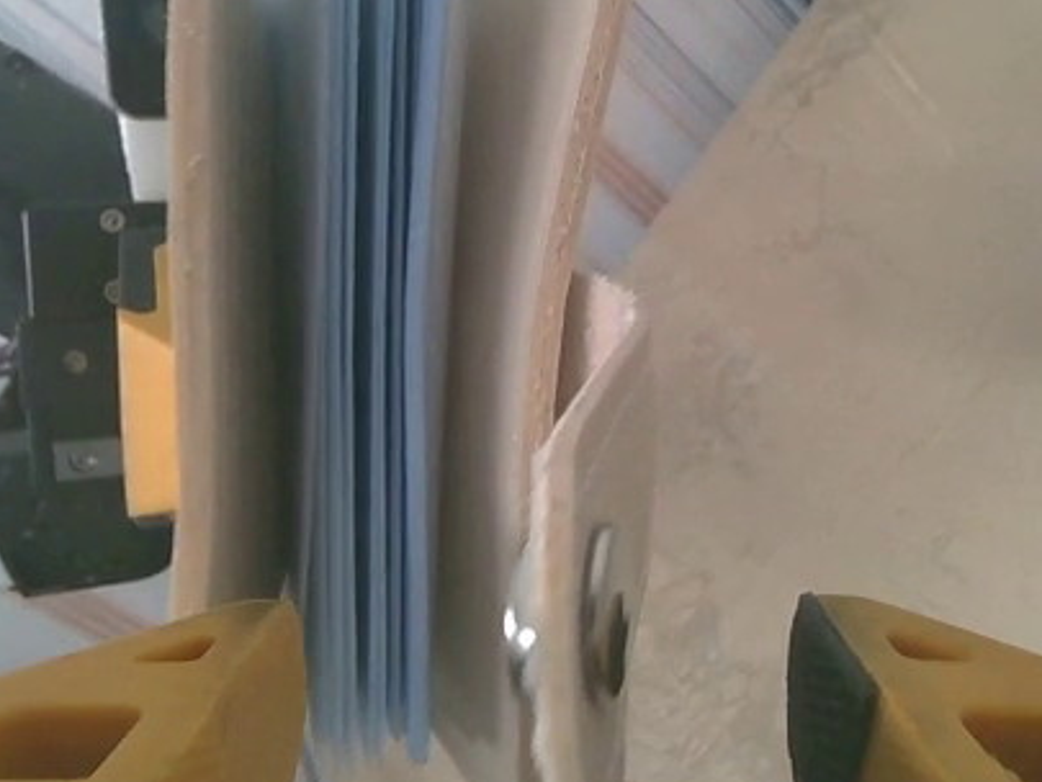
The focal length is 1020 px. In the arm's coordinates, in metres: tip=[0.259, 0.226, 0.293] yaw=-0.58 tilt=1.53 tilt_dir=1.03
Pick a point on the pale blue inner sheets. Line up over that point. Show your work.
Pale blue inner sheets: pixel (371, 312)
Going straight down, the gripper lands at: (551, 644)
Error right in the image ≈ 0.005 m (measured parallel to the ground, though from here the point appears left of the landing spot)
Error up in the image ≈ 0.018 m
Image right, in the arm's axes = (cos(yaw), sin(yaw)) = (cos(-0.58), sin(-0.58)) = (0.836, -0.548)
Image up, in the arm's axes = (-sin(yaw), cos(yaw)) = (0.548, 0.836)
Move = error right × image right + error up × image up = 0.005 × (0.836, -0.548) + 0.018 × (0.548, 0.836) = (0.014, 0.012) m
New position = tip + move = (0.259, 0.226) + (0.014, 0.012) = (0.273, 0.238) m
Distance to move = √(0.014² + 0.012²) = 0.018 m
Lined up to begin with (within 0.02 m)? 0.018 < 0.02, so yes
